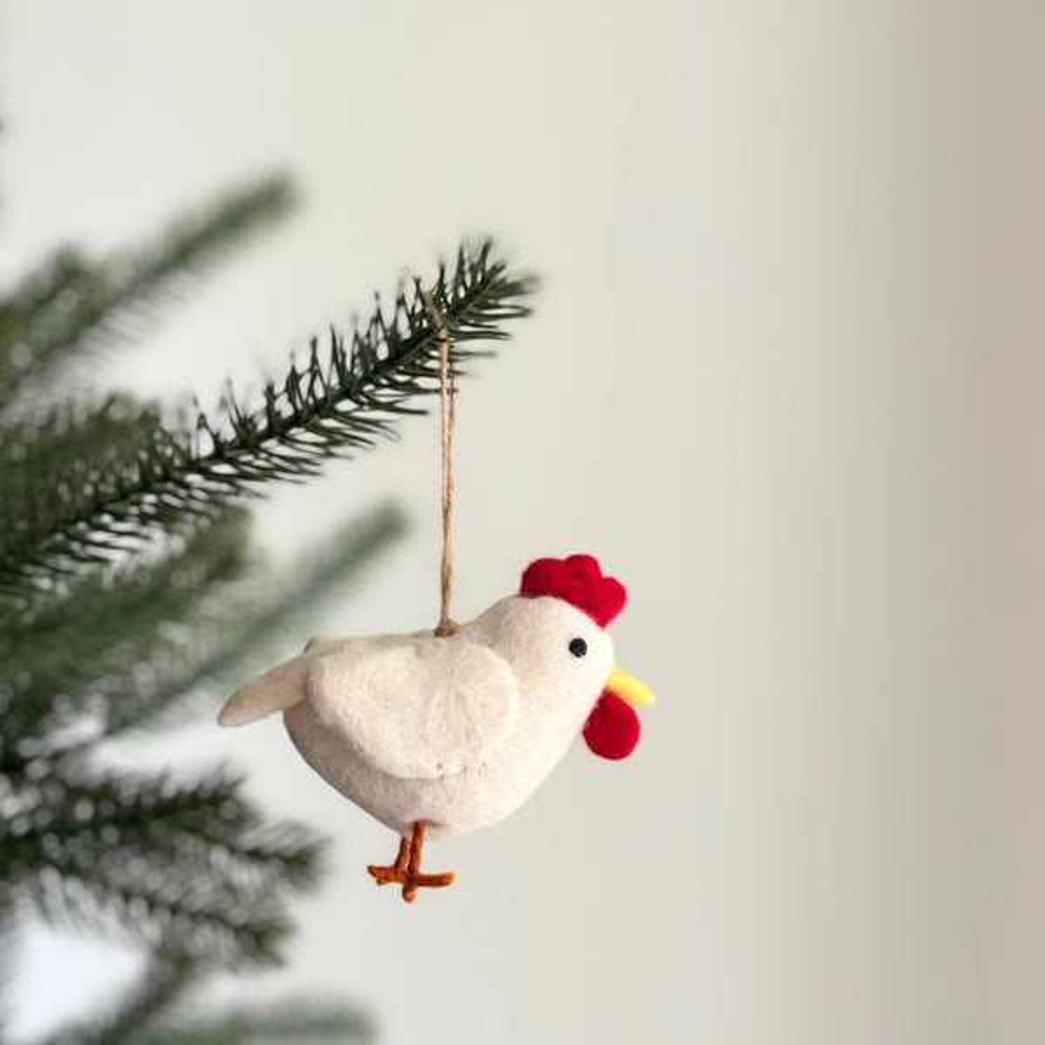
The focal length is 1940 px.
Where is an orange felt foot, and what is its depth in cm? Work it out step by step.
Pixel: (410, 868)
Endpoints: (406, 901), (418, 821)
Span in the image = √((418 - 406)² + (901 - 821)²) = 81 px
Real span ≈ 1.9 cm
Distance from the camera = focal length · real span / span in the image = 1940 · 1.9 / 81 = 45.5 cm
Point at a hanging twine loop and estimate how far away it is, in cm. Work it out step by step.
Pixel: (446, 462)
Endpoints: (429, 291), (446, 633)
Span in the image = √((446 - 429)² + (633 - 291)²) = 342 px
Real span ≈ 8.4 cm
Distance from the camera = focal length · real span / span in the image = 1940 · 8.4 / 342 = 47.6 cm
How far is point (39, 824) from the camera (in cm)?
36.9
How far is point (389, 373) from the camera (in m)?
0.374
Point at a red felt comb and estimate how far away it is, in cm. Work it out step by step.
Pixel: (575, 586)
Endpoints: (526, 570), (624, 601)
Span in the image = √((624 - 526)² + (601 - 570)²) = 103 px
Real span ≈ 2.5 cm
Distance from the camera = focal length · real span / span in the image = 1940 · 2.5 / 103 = 47.1 cm
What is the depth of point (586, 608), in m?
0.475
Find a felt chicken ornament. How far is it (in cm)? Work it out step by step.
Pixel: (458, 709)
Endpoints: (222, 723), (612, 657)
Span in the image = √((612 - 222)² + (723 - 657)²) = 396 px
Real span ≈ 9.3 cm
Distance from the camera = focal length · real span / span in the image = 1940 · 9.3 / 396 = 45.6 cm
